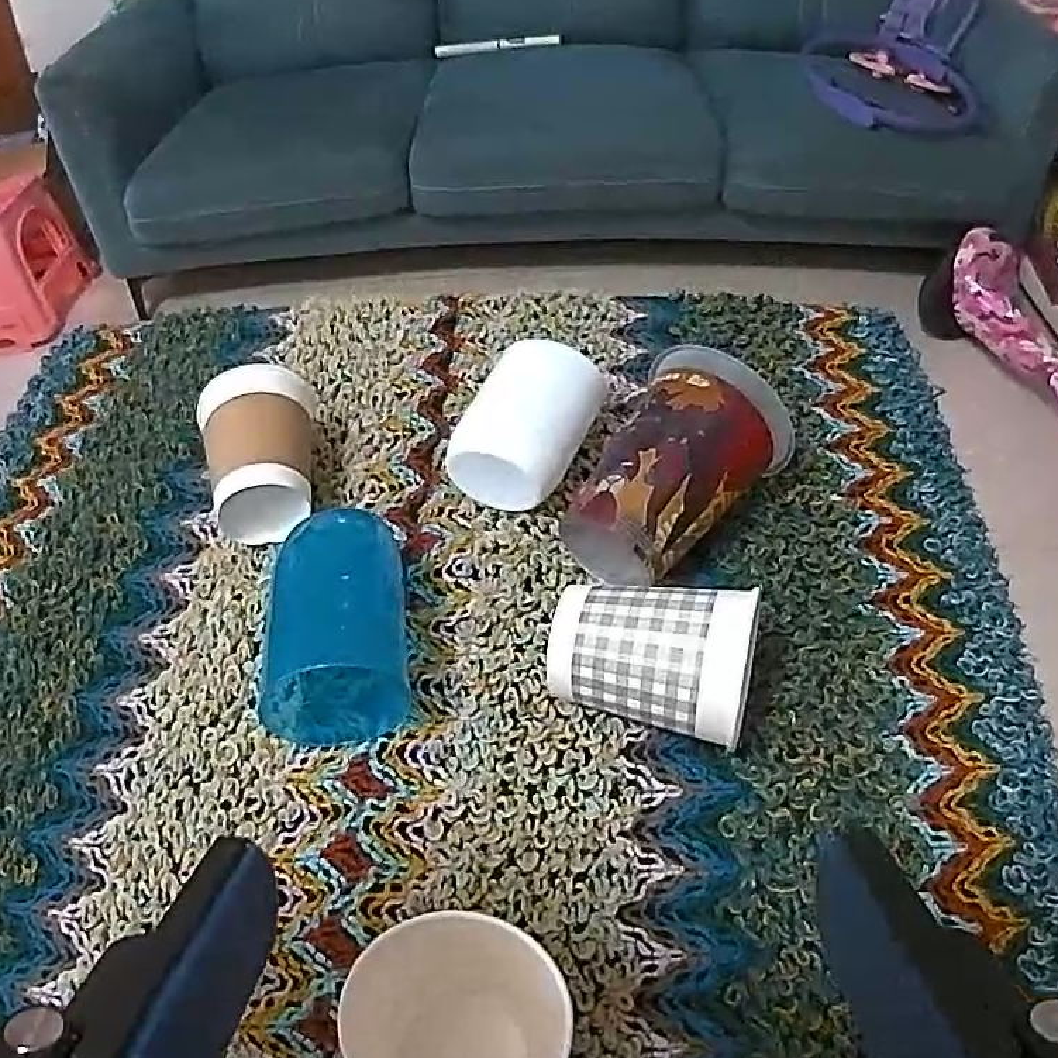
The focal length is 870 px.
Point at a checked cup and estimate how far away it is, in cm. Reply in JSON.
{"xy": [654, 665], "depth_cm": 34.3}
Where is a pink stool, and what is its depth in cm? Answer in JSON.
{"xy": [10, 264], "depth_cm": 150.7}
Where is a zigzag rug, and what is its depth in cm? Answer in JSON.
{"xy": [3, 637], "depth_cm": 42.3}
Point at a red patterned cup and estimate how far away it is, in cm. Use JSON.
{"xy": [672, 475], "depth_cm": 39.3}
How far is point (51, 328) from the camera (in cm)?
164.6
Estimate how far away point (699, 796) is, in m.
0.368
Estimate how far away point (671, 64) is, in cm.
155.1
